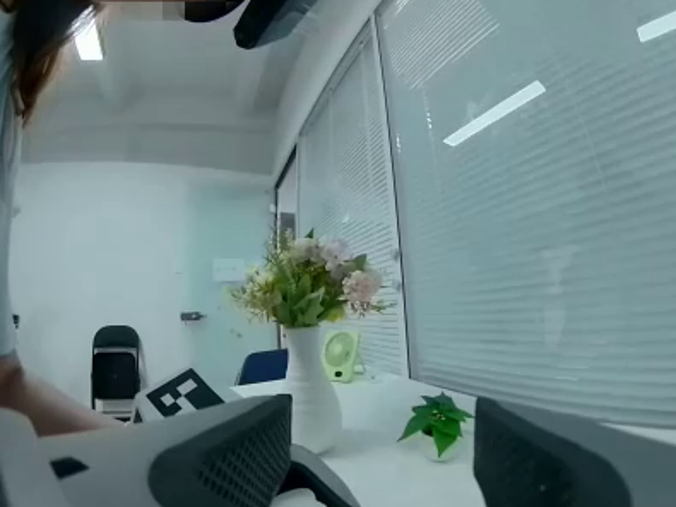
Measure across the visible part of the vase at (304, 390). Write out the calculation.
True size ≈ 6.5 cm
Endpoints: (289, 392), (332, 387)
Size in the image = √((332 − 289)² + (392 − 387)²) = 43 px
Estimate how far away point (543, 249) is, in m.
0.427
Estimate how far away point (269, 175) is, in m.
2.500
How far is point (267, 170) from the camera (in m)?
2.497
